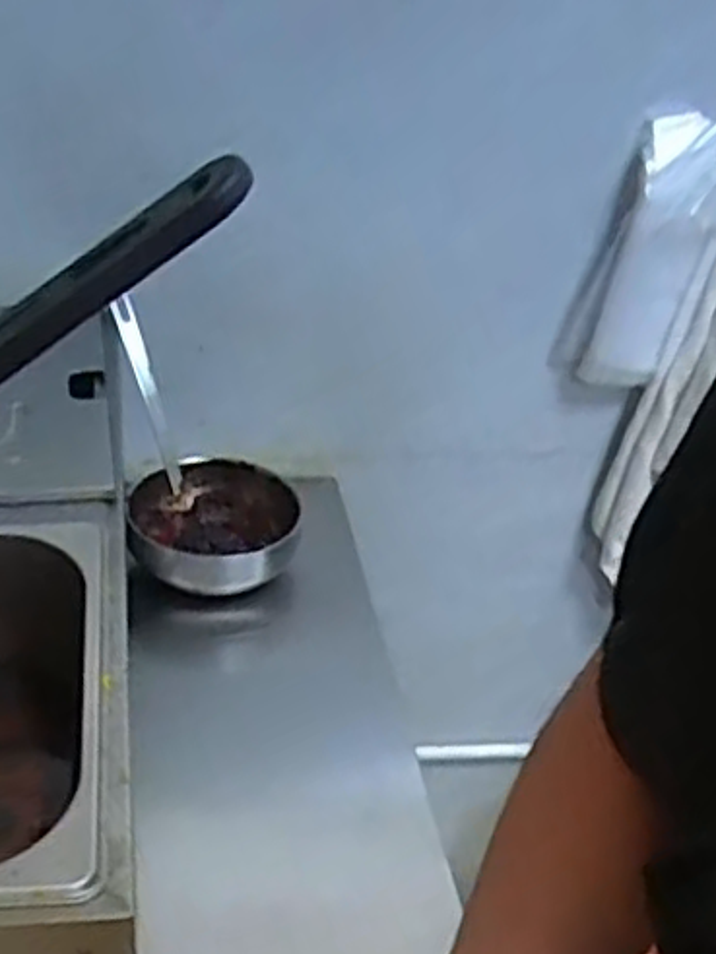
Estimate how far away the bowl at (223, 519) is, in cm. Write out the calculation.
Edge pixels: (127, 528), (300, 528)
Real size: about 13.9 cm
Size in pixels = 300 - 127 = 173 px
Focal length: about 1120 px
Depth = focal length * real size / size in pixels = 1120 * 13.9 / 173 = 90.0 cm
